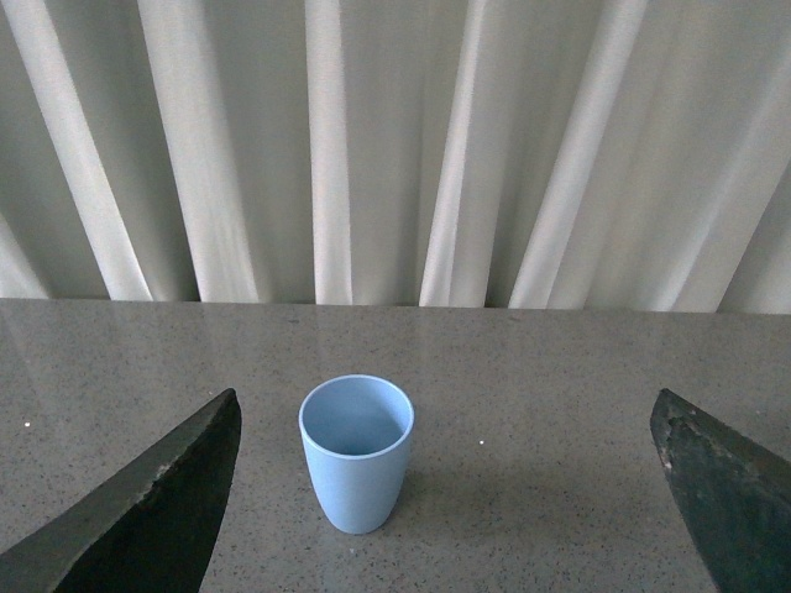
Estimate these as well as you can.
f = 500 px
For alignment with the cup, how should the TCP move sideways and vertically in the tool frame?
A) right: 40 mm; up: 202 mm
B) left: 40 mm; down: 202 mm
C) right: 40 mm; down: 202 mm
D) left: 40 mm; up: 202 mm
Answer: B
the depth at the cup?
A) 388 mm
B) 206 mm
C) 109 mm
Answer: A
